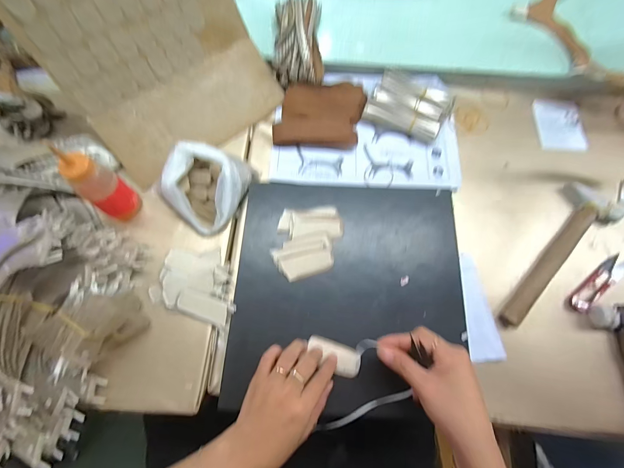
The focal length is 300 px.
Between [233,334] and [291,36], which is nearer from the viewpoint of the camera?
[233,334]

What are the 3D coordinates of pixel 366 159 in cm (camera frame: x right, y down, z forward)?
(8.9, -12.0, 49.3)

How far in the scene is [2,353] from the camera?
0.341m

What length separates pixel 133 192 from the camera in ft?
1.448

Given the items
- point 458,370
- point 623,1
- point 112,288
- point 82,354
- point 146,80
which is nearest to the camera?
point 458,370

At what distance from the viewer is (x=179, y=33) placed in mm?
452

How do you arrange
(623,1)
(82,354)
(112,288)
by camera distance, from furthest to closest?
(623,1) → (112,288) → (82,354)

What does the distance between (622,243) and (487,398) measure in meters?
0.308

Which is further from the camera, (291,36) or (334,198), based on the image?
(291,36)

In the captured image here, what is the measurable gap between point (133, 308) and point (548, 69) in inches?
28.88

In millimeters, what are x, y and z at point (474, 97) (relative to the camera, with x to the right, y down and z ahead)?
(284, -240, 534)

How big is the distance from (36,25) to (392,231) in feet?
1.699

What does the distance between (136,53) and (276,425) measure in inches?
20.21

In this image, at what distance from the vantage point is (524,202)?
47.1 cm

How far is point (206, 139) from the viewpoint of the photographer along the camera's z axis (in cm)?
49.9

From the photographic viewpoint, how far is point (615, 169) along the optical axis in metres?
0.492

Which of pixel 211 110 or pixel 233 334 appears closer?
pixel 233 334

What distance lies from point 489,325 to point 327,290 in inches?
8.63

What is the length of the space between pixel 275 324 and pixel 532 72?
0.580 m

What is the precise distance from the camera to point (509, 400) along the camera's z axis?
0.375 meters

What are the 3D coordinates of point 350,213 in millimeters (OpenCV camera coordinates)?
(55, -29, 436)

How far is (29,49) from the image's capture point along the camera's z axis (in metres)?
0.382

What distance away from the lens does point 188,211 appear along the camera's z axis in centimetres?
42.6
